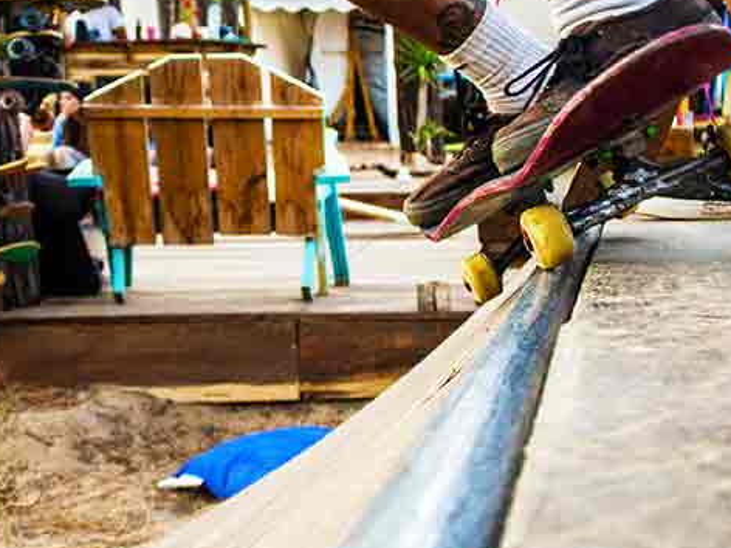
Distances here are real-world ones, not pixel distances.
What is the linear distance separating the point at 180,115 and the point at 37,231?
86cm

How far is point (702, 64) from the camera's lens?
6.19 ft

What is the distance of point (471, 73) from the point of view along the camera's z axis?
2.31 m

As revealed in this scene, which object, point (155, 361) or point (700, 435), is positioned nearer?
point (700, 435)

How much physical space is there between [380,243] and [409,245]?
209 mm

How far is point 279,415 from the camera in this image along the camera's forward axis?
478cm

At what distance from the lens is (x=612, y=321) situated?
4.11 feet

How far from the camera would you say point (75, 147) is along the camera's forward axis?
853 centimetres

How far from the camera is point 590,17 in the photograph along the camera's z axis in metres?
2.07

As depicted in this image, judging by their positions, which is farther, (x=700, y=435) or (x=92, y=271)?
(x=92, y=271)

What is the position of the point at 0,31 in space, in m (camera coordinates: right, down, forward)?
(-1.45, -0.96, 5.13)

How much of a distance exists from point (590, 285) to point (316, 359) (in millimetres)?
3249

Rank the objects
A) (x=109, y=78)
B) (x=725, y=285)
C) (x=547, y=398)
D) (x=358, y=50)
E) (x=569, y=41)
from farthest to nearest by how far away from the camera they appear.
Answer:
(x=358, y=50)
(x=109, y=78)
(x=569, y=41)
(x=725, y=285)
(x=547, y=398)

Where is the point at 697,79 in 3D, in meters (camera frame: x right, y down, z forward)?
(0.46, -0.28, 1.93)

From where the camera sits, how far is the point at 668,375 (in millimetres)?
934

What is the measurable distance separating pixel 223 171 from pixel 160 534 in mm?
1920

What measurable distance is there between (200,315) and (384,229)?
14.1 ft

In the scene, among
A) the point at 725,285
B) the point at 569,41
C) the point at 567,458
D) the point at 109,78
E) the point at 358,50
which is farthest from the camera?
the point at 358,50

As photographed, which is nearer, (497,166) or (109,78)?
(497,166)

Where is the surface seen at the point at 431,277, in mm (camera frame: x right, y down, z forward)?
(300, 15, 6289)

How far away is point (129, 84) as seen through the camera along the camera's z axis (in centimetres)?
506

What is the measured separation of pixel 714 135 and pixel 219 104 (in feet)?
9.79

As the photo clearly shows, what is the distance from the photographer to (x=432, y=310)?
4.76m
